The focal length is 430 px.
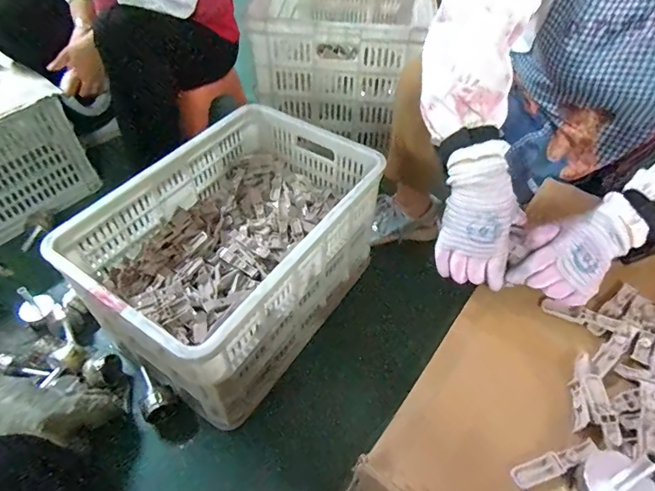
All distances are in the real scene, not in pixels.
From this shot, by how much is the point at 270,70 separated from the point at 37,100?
0.591 meters

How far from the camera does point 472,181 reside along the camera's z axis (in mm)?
543

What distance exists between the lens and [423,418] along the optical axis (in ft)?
1.589

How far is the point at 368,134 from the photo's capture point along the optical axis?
1.273 metres

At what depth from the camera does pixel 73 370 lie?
85.2 cm

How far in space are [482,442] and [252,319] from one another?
376 mm

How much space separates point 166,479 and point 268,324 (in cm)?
35.1

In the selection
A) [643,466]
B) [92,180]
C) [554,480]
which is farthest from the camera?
[92,180]

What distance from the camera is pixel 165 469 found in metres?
0.793

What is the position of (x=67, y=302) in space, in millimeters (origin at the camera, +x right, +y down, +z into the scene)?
(-574, 127, 961)

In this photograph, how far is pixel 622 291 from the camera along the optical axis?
1.995 ft

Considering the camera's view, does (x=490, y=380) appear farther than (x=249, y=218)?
No

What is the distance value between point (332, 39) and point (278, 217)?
0.483 meters

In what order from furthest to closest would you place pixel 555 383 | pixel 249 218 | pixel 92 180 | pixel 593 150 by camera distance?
1. pixel 92 180
2. pixel 249 218
3. pixel 593 150
4. pixel 555 383

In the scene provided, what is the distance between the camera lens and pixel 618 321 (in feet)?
1.863

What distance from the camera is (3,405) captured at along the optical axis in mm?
701

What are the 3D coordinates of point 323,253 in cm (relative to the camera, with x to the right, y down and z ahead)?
(-0.7, 1.5, 83.3)

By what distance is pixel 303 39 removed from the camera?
112.7 centimetres

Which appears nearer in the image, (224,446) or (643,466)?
(643,466)

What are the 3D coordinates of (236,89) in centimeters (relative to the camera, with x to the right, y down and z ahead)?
(-28.4, -49.0, 136.9)

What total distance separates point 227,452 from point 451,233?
0.590 meters

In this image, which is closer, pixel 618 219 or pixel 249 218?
pixel 618 219

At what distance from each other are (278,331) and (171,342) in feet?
0.853
